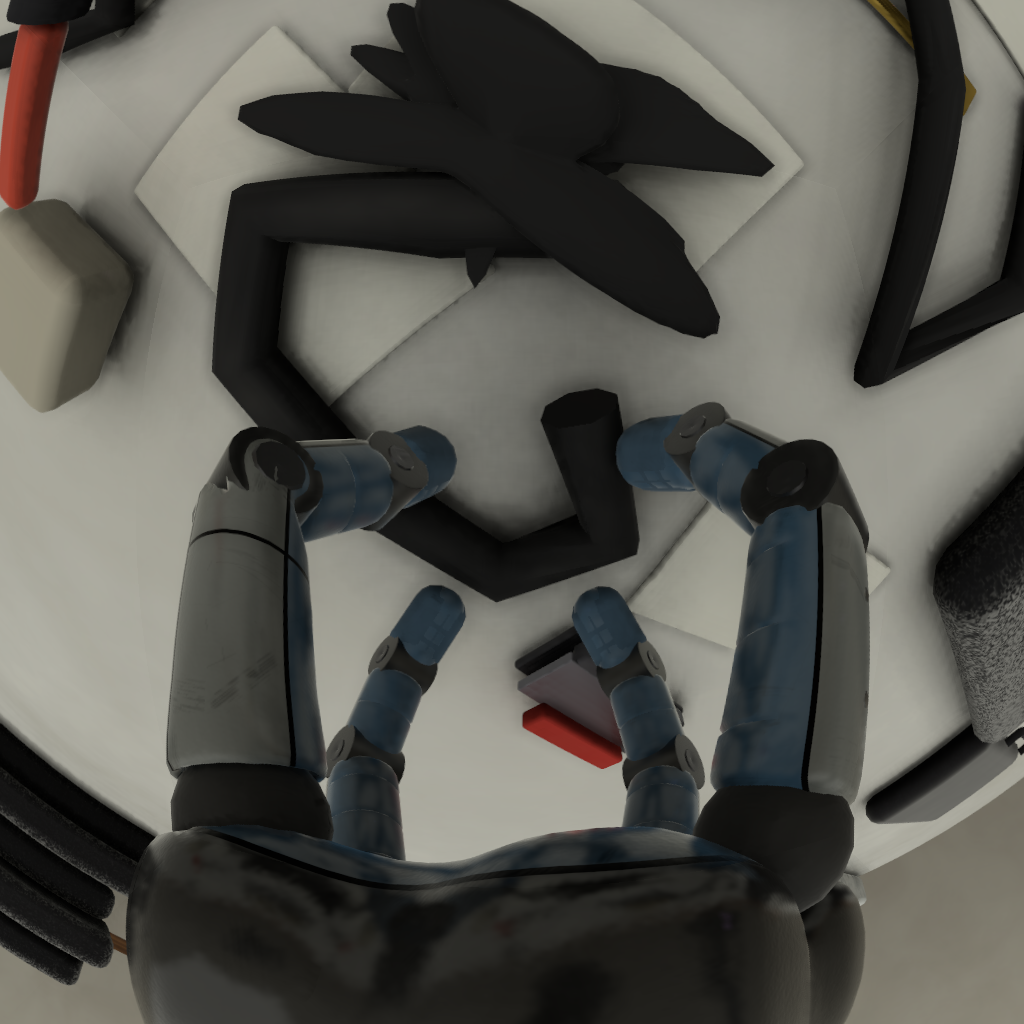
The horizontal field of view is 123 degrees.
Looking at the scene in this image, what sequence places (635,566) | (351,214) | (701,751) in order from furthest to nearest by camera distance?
(701,751), (635,566), (351,214)

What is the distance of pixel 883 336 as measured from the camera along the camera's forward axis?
10.3cm

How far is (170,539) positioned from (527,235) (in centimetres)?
19.4

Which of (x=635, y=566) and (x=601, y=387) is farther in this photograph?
(x=635, y=566)

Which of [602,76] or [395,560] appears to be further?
[395,560]

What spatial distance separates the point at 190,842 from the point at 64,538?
0.271 metres

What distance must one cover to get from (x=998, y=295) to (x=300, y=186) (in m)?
0.214

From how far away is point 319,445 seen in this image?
8.1 centimetres

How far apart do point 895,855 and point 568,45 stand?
1.263 m

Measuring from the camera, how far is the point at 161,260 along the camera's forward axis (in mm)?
115

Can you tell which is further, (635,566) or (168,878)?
(635,566)

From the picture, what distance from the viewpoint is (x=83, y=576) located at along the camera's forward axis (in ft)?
0.650

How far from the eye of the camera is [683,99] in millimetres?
77

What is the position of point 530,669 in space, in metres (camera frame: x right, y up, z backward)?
(0.008, -0.069, -0.201)

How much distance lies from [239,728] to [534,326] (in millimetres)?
122

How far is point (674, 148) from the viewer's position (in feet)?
0.271

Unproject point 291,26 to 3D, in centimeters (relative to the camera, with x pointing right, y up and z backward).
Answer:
(-6.4, 14.2, -7.7)

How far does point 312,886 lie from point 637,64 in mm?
167

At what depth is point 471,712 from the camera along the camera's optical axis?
0.229 m

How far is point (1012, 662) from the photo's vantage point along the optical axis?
0.497ft

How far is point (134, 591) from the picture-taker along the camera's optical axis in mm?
199

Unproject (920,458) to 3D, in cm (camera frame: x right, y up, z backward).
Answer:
(16.5, 2.2, -14.3)

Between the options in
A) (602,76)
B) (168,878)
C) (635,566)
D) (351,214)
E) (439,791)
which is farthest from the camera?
(439,791)
